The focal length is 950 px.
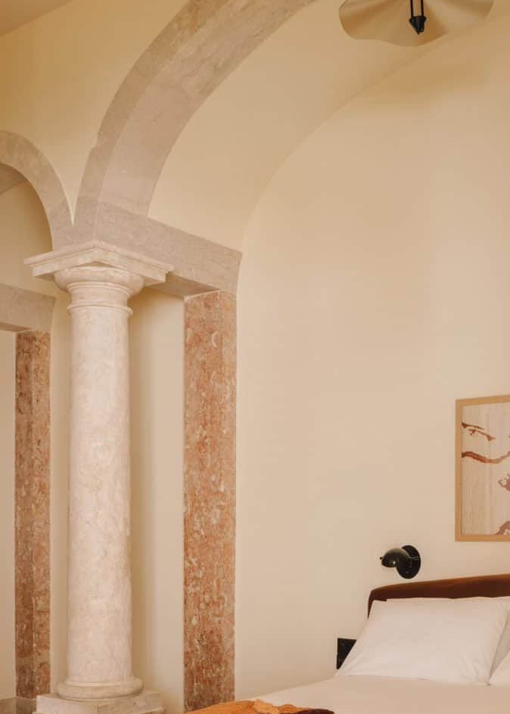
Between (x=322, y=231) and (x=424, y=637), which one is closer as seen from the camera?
(x=424, y=637)

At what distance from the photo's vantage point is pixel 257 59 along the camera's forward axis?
4641 millimetres

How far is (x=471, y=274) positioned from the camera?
4580 millimetres

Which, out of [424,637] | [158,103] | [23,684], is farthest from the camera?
[23,684]

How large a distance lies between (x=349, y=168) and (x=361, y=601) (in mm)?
2267

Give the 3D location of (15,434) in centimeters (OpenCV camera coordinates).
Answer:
(-159, 51, 634)

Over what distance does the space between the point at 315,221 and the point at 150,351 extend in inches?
49.7

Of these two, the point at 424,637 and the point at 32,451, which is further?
the point at 32,451

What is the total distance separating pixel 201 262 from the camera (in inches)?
206

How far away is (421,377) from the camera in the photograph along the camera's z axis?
15.3ft

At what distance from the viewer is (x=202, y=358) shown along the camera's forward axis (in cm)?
537

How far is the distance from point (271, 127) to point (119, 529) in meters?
2.24

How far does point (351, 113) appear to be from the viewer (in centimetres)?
514

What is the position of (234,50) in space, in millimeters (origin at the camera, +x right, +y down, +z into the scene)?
(-94, -1444, 4542)

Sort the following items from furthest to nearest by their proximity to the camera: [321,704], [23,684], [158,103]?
[23,684]
[158,103]
[321,704]

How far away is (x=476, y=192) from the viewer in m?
4.63

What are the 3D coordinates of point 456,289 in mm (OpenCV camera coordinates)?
(980, -329, 4618)

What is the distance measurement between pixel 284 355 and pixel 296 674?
1684mm

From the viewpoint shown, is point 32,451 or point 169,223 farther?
point 32,451

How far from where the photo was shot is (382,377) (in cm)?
481

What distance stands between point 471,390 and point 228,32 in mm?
2007

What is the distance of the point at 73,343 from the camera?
484cm

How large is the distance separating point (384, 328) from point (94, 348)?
147 cm
